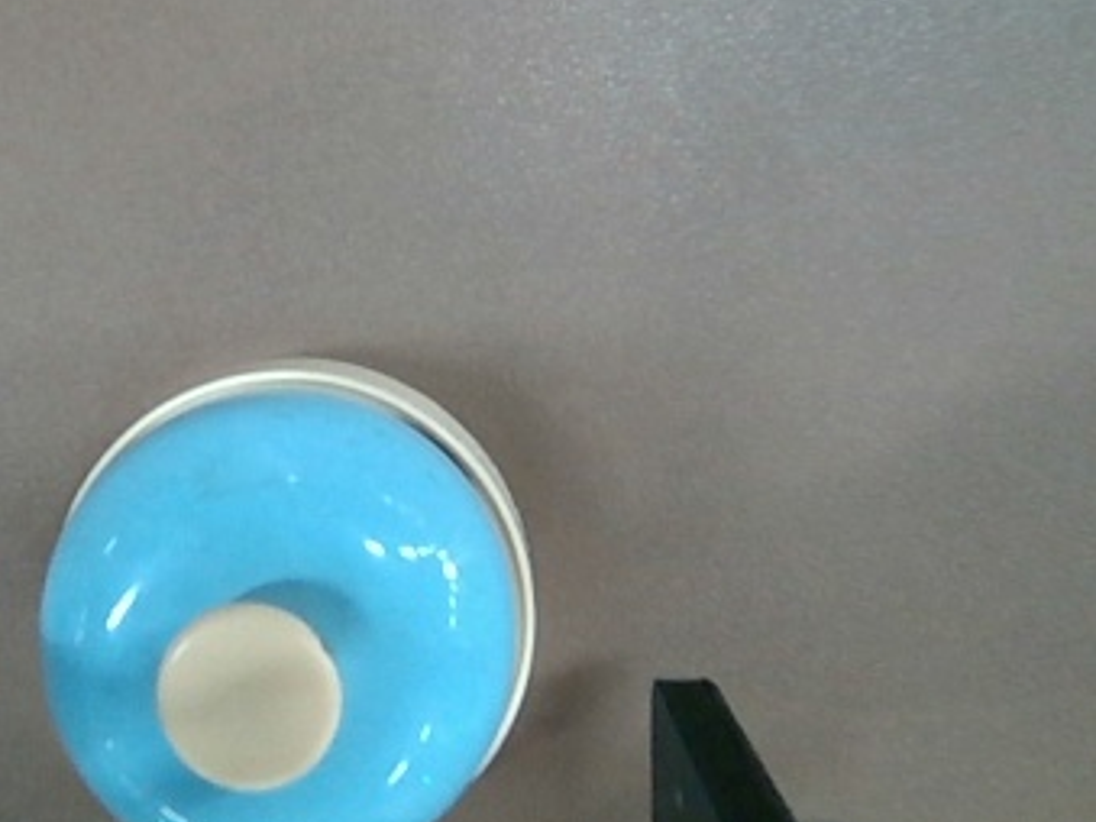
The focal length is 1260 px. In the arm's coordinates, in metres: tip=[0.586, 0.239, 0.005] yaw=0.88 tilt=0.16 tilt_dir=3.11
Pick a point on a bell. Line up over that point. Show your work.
Bell: at (289, 665)
Where the gripper would land: (284, 706)
Offset right in the picture ≈ 0.005 m
Offset up in the picture ≈ 0.014 m
Picture right, in the arm's axes = (cos(yaw), sin(yaw)) = (cos(0.88), sin(0.88)) = (0.637, 0.771)
Picture up, in the arm's axes = (-sin(yaw), cos(yaw)) = (-0.771, 0.637)
Move = offset right · picture right + offset up · picture up = 0.005 · (0.637, 0.771) + 0.014 · (-0.771, 0.637) = (-0.008, 0.013) m
New position = tip + move = (0.586, 0.239) + (-0.008, 0.013) = (0.578, 0.252) m
Length of the move = √((-0.008)² + 0.013²) = 0.015 m
Lined up already (within 0.02 m)? 0.015 < 0.02, so yes
